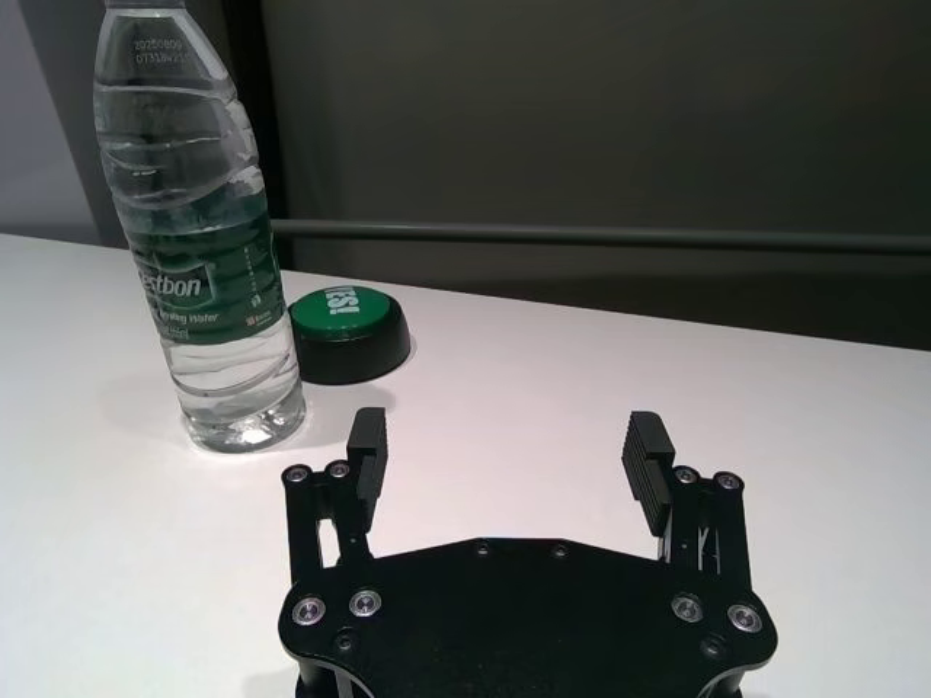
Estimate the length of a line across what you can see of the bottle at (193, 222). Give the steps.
True span ≈ 5.6 cm
Edge pixels: (127, 236), (265, 207)
Apparent span = √((265 - 127)² + (236 - 207)²) = 141 px
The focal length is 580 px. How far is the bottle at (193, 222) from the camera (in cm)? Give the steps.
Distance = focal length × true span / apparent span = 580 × 5.6 / 141 = 23.0 cm
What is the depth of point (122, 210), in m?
0.229
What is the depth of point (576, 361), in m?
0.367
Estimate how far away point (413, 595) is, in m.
0.102
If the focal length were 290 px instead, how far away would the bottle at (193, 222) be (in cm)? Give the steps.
Distance = focal length × true span / apparent span = 290 × 5.6 / 141 = 11.5 cm
